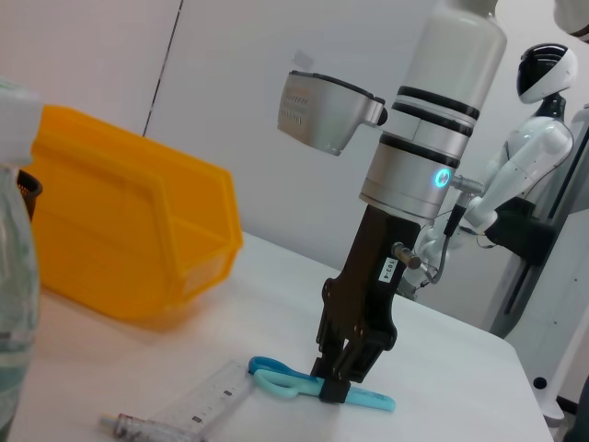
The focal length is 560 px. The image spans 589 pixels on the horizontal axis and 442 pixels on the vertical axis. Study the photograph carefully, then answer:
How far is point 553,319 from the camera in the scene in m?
1.827

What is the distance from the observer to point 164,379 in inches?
14.93

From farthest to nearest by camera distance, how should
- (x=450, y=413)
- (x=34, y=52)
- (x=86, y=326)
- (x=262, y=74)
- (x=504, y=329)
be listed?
(x=504, y=329) > (x=262, y=74) > (x=34, y=52) > (x=450, y=413) > (x=86, y=326)

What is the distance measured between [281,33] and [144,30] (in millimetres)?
187

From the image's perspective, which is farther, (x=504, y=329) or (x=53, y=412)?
(x=504, y=329)

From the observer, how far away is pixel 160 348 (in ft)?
1.367

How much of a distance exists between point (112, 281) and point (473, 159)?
6.900 feet

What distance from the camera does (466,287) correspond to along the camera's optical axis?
229.2 centimetres

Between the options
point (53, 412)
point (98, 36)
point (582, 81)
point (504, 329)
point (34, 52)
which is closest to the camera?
point (53, 412)

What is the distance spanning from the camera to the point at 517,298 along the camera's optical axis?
1.914 metres

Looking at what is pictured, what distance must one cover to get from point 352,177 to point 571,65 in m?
1.416

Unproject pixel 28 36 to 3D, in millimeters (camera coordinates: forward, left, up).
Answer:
(554, 254, 183)

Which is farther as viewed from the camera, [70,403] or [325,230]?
[325,230]

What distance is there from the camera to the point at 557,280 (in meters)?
1.818

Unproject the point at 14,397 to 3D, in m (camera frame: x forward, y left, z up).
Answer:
(0.164, 0.080, -0.051)

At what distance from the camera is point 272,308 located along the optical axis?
56.9 cm

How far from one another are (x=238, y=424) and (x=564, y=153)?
5.422ft

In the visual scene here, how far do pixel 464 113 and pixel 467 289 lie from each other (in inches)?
80.51

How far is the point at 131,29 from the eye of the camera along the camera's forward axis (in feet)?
2.359

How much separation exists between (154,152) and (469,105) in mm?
289

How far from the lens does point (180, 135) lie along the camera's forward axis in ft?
2.794

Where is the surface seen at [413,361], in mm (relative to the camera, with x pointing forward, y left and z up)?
(564, -125, -138)
